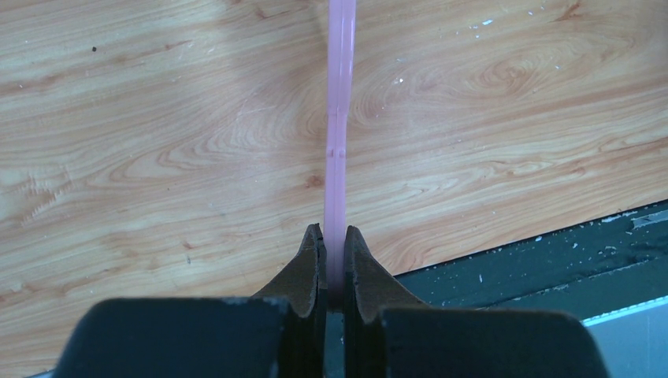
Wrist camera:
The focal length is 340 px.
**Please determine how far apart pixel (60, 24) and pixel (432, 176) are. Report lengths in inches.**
12.6

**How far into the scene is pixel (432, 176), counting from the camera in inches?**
12.5

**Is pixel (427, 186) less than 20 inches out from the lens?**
Yes.

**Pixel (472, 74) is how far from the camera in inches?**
11.6

